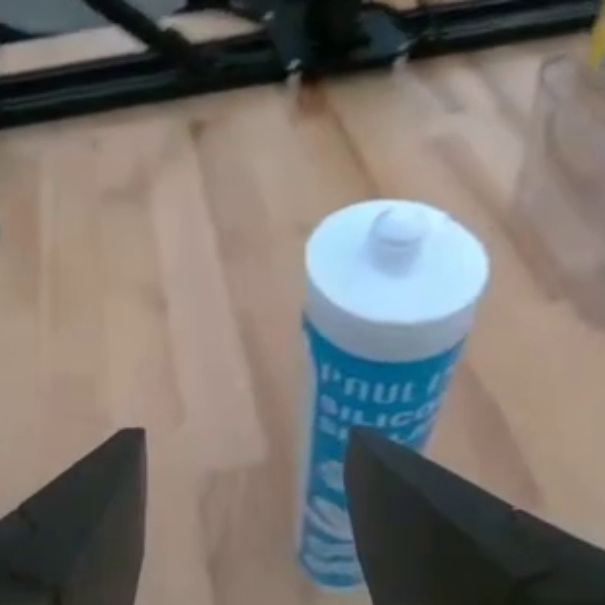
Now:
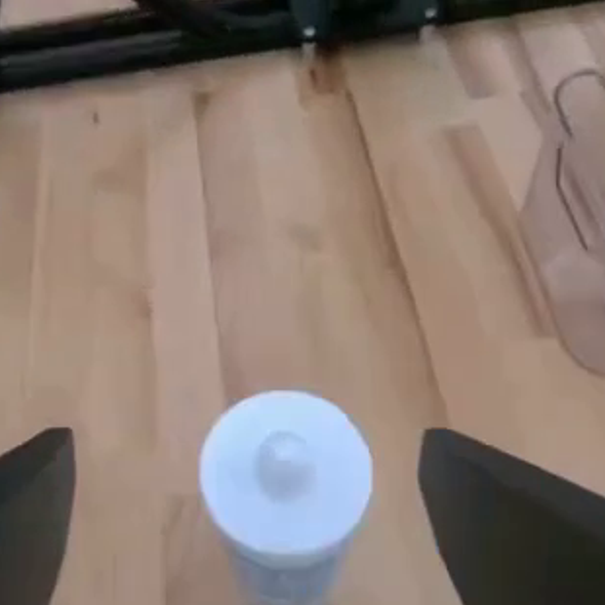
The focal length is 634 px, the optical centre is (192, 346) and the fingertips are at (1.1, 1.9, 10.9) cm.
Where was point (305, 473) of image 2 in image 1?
[416, 252]
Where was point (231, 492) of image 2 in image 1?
[341, 273]
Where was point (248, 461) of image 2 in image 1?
[358, 242]
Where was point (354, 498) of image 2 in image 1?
[469, 282]
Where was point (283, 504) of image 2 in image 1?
[399, 279]
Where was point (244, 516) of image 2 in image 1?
[358, 292]
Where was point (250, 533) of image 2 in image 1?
[366, 305]
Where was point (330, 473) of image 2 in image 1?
[443, 251]
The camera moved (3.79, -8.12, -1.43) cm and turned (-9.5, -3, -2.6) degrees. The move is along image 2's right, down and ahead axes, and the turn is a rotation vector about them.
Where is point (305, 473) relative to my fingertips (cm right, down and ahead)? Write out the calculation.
Same point in image 1: (416, 252)
Lens distortion: small
Corrected for the turn = (416, 252) rotated by (9.5, 3, 2.6) degrees = (471, 150)
Parallax in y = 150 - 473 = -323 px
Pixels from centre = 150 - 346 = -196 px
Depth = (focal length × move down - pixels from centre × move ahead) / parallax = (634 × (-8.12) - (-196) × (-1.43)) / (-323) = (-5148.08 - 280.28) / (-323) = -5428.36 / (-323) = 16.8 cm
Right of the camera = (x - centre x) × depth / focal length = (305 - 192) × 16.8 / 634 = 3.0 cm
Down from the camera = (y - centre y) × depth / focal length = (473 - 346) × 16.8 / 634 = 3.4 cm
Offset = (right, down, depth) - fingertips = (3.0, 3.4, 16.8) - (1.1, 1.9, 10.9) = (1.9, 1.5, 5.9) cm
Is that point where the fingertips would close? no
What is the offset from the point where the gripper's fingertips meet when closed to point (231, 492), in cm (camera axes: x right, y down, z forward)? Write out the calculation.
Same point in image 1: (341, 273)
Lens distortion: small
Corrected for the turn = (341, 273) rotated by (9.5, 3, 2.6) degrees = (388, 170)
Parallax in y = 170 - 492 = -322 px
Pixels from centre = 170 - 346 = -176 px
Depth = (focal length × move down - pixels from centre × move ahead) / parallax = (634 × (-8.12) - (-176) × (-1.43)) / (-322) = (-5148.08 - 251.68) / (-322) = -5399.76 / (-322) = 16.8 cm
Right of the camera = (x - centre x) × depth / focal length = (231 - 192) × 16.8 / 634 = 1.0 cm
Down from the camera = (y - centre y) × depth / focal length = (492 - 346) × 16.8 / 634 = 3.9 cm
Offset = (right, down, depth) - fingertips = (1.0, 3.9, 16.8) - (1.1, 1.9, 10.9) = (-0.1, 2.0, 5.9) cm
Is that point where the fingertips would close? no
